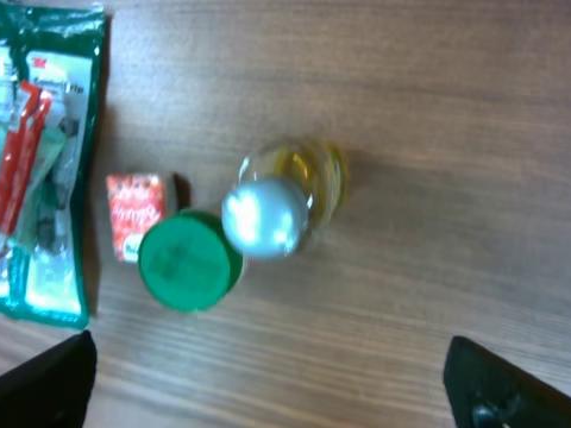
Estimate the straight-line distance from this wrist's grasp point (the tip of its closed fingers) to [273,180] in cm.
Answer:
7.3

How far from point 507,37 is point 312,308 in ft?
0.80

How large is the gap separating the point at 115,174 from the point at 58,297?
0.447 ft

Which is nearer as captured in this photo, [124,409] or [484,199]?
[484,199]

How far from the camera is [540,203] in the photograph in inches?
10.82

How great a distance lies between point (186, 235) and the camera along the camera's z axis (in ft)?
0.80

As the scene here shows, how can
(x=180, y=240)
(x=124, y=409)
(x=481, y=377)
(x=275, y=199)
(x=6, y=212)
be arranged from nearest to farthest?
(x=481, y=377) → (x=275, y=199) → (x=180, y=240) → (x=6, y=212) → (x=124, y=409)

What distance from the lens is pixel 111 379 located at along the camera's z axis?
385 millimetres

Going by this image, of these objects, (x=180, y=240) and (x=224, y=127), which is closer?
(x=180, y=240)

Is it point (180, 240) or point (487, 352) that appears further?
point (180, 240)

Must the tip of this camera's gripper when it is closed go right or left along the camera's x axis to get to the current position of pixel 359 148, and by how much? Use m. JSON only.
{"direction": "right", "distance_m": 0.060}

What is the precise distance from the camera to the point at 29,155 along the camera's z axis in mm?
295

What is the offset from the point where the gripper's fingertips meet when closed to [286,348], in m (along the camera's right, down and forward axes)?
(0.004, 0.083, 0.241)

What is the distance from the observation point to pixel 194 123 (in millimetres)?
317

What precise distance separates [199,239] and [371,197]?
13.6 centimetres

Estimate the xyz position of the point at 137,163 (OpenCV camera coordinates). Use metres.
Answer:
(-0.131, -0.045, 0.335)

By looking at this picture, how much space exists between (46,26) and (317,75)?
23.6 centimetres

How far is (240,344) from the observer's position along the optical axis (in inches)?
13.54

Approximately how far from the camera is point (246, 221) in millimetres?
146

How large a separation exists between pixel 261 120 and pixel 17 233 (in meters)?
0.23

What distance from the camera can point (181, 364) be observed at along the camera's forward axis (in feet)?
1.19

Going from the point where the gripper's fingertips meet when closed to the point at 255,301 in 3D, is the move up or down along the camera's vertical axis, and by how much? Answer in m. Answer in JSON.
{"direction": "down", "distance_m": 0.041}

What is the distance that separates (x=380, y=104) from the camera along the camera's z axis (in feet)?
0.94

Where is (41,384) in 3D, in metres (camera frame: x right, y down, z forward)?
(-0.046, 0.032, 0.070)

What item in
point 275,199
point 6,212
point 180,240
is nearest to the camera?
point 275,199

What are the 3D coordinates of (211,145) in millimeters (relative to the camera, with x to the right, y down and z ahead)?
(-62, -57, 318)

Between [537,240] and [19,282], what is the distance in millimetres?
454
